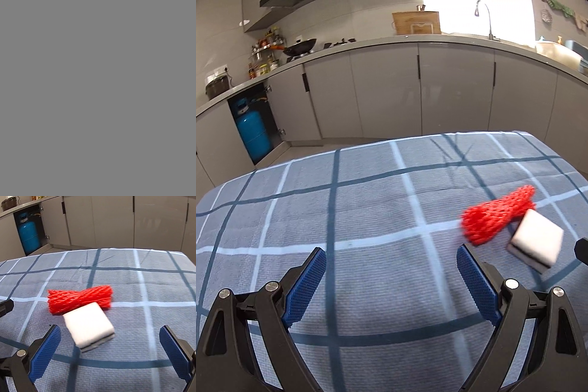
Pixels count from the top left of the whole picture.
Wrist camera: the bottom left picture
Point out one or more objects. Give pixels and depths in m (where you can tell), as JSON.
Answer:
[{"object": "red foam net", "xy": [79, 298]}, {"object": "white sponge", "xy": [89, 326], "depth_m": 0.168}, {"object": "blue checked tablecloth", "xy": [151, 283], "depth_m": 0.250}]

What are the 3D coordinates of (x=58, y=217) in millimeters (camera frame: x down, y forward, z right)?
(-930, 1348, -506)

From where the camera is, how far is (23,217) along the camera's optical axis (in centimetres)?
135.9

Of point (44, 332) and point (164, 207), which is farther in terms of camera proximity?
point (164, 207)

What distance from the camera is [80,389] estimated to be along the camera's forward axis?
0.426 ft

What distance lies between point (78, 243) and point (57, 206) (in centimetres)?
55.1

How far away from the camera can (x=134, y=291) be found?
0.783 feet

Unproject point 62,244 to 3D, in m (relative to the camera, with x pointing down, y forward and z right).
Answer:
(-0.666, 1.624, -0.492)

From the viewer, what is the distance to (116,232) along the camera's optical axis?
3.683 ft

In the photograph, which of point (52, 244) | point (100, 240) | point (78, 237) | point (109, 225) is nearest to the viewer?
point (109, 225)

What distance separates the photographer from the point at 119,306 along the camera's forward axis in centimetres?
22.1

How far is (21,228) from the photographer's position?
1.38m

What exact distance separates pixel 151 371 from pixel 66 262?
0.32 m

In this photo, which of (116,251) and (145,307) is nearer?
(145,307)

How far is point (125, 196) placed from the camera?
83.9 cm

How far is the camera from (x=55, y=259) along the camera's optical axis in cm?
37.3

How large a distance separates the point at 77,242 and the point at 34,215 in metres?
0.86

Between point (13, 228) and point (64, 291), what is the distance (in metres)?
1.59
